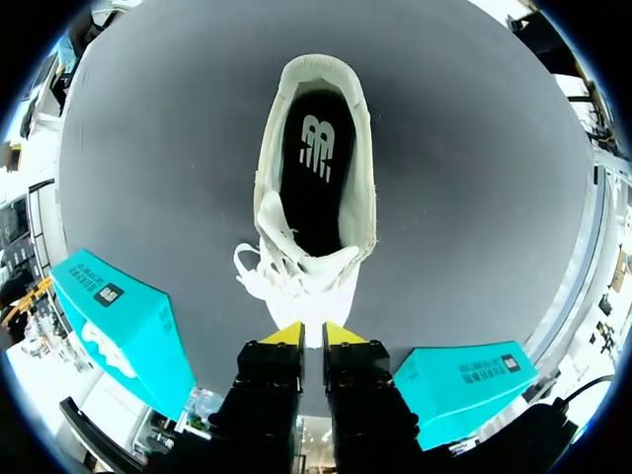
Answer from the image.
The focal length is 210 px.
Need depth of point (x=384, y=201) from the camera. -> 0.220 metres
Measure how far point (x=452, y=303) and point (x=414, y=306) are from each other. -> 0.071 metres
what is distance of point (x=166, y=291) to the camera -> 0.286 metres
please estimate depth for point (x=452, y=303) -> 0.262 metres
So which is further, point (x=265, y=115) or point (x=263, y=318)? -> point (x=263, y=318)
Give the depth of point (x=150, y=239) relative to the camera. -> 0.254 metres
